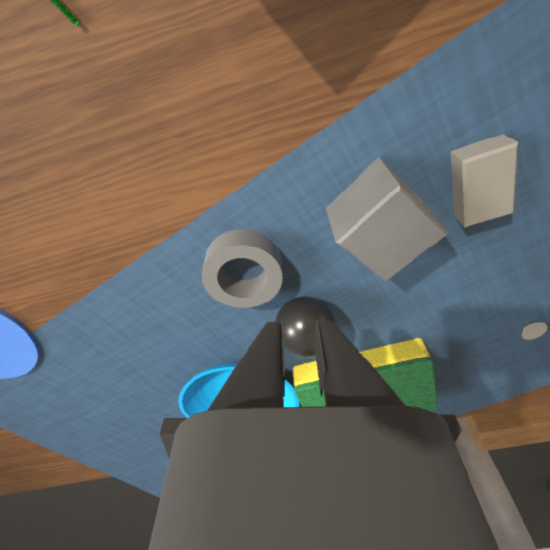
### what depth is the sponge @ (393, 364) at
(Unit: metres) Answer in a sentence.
From where the picture was taken, the sponge @ (393, 364) is about 0.28 m away.

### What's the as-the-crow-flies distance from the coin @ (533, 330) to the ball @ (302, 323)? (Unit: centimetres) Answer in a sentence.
The Euclidean distance from the coin @ (533, 330) to the ball @ (302, 323) measures 20 cm.

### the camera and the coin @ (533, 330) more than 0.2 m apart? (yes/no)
yes

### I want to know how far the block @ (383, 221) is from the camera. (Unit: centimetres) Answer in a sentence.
The distance between the lens and the block @ (383, 221) is 18 cm.

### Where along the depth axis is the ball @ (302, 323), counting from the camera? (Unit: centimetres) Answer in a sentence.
The ball @ (302, 323) appears at a camera distance of 23 cm.

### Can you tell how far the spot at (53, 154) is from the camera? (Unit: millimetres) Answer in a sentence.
The camera sees the spot at (53, 154) at a depth of 196 mm.

